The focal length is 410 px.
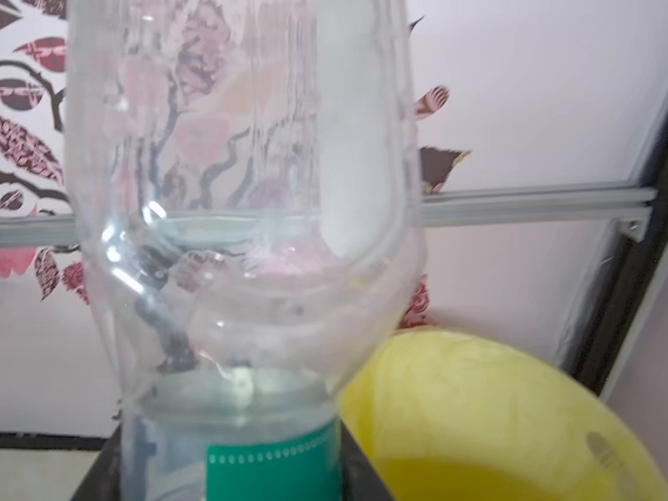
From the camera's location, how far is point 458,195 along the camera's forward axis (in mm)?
545

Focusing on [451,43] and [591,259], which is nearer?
[451,43]

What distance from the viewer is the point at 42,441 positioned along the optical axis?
682mm

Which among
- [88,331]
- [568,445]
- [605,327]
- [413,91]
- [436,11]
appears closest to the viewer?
[436,11]

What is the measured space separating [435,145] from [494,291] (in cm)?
24.6

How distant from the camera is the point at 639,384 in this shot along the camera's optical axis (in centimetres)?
66.1

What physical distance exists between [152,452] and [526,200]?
0.531 metres

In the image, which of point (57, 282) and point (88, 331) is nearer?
point (57, 282)

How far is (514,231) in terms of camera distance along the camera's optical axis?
614 millimetres

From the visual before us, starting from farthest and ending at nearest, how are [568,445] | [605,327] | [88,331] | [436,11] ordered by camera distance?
[605,327]
[88,331]
[568,445]
[436,11]

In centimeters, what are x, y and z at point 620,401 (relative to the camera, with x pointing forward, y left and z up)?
(69.3, -36.7, -18.4)

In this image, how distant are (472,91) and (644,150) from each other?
211 millimetres

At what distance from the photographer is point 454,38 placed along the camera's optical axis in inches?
18.02

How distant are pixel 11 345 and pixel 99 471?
733 mm

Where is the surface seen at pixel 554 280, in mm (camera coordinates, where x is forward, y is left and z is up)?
(669, -289, -33)

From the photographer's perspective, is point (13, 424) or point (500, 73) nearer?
point (500, 73)

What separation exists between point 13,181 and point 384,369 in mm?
526

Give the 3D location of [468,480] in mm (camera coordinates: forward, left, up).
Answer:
(626, -160, -275)

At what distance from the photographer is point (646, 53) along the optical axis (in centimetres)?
49.9

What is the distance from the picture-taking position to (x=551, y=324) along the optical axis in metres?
0.715

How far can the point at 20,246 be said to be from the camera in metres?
0.471

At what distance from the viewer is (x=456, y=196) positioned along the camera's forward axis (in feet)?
1.770

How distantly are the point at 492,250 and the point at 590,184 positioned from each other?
12.7 centimetres
